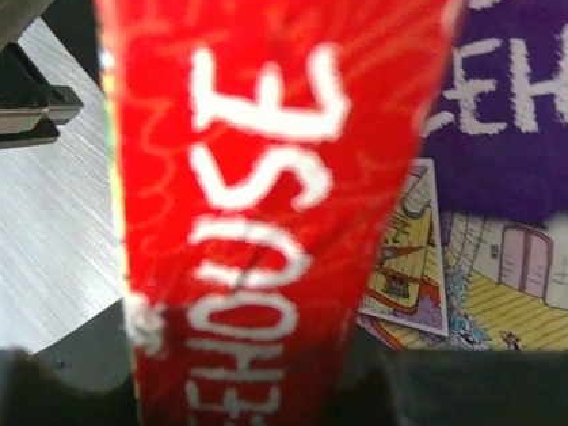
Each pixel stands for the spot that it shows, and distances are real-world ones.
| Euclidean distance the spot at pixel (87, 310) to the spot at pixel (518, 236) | 26.2 cm |
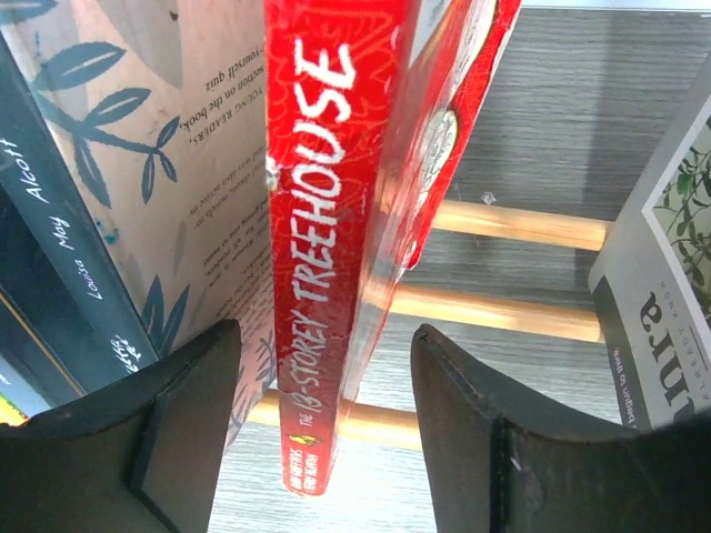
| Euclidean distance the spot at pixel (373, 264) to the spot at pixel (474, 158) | 20.4 cm |
